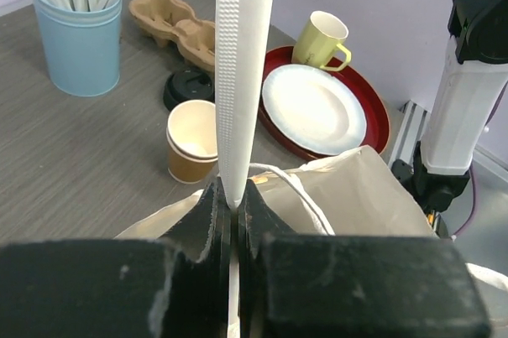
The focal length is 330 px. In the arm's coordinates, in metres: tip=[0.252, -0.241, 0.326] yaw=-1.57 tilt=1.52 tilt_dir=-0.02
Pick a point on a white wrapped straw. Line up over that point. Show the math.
White wrapped straw: at (243, 69)
Spot straight below the gripper: (163, 310)
Offset right in the image ≈ -0.017 m (measured in the arm's xy plane; from this camera angle, the point appears right of the landing spot)
Offset up in the image ≈ -0.008 m (measured in the arm's xy plane; from this camera angle, the point appears above the landing spot)
Image right, in the arm's axes = (cos(yaw), sin(yaw)) = (cos(-1.57), sin(-1.57)) = (0.001, -1.000)
Image up, in the arm's axes = (-sin(yaw), cos(yaw)) = (1.000, 0.001)
Move = offset right × image right + offset up × image up = -0.017 × (0.001, -1.000) + (-0.008) × (1.000, 0.001) = (-0.008, 0.017) m
New position = tip + move = (0.252, -0.241) + (-0.008, 0.017) = (0.244, -0.224) m
Length of the move = √((-0.008)² + 0.017²) = 0.019 m
Lined up before moving (within 0.02 m)? 0.019 < 0.02, so yes
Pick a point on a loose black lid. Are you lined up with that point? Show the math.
Loose black lid: at (187, 89)
Spot straight below the gripper: (163, 310)
Offset right in the image ≈ -0.005 m (measured in the arm's xy plane; from this camera angle, the point appears right of the landing spot)
Offset up in the image ≈ 0.319 m
Image right, in the arm's axes = (cos(yaw), sin(yaw)) = (cos(-1.57), sin(-1.57)) = (0.001, -1.000)
Image up, in the arm's axes = (-sin(yaw), cos(yaw)) = (1.000, 0.001)
Move = offset right × image right + offset up × image up = -0.005 × (0.001, -1.000) + 0.319 × (1.000, 0.001) = (0.319, 0.005) m
New position = tip + move = (0.252, -0.241) + (0.319, 0.005) = (0.571, -0.236) m
Length of the move = √(0.319² + 0.005²) = 0.319 m
Lined up (within 0.02 m)? 0.319 ≥ 0.02, so no
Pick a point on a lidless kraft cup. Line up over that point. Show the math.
Lidless kraft cup: at (193, 142)
Spot straight below the gripper: (163, 310)
Offset right in the image ≈ 0.006 m
Offset up in the image ≈ 0.176 m
Image right, in the arm's axes = (cos(yaw), sin(yaw)) = (cos(-1.57), sin(-1.57)) = (0.001, -1.000)
Image up, in the arm's axes = (-sin(yaw), cos(yaw)) = (1.000, 0.001)
Move = offset right × image right + offset up × image up = 0.006 × (0.001, -1.000) + 0.176 × (1.000, 0.001) = (0.176, -0.006) m
New position = tip + move = (0.252, -0.241) + (0.176, -0.006) = (0.428, -0.247) m
Length of the move = √(0.176² + (-0.006)²) = 0.176 m
Lined up before moving (within 0.02 m)? 0.176 ≥ 0.02, so no
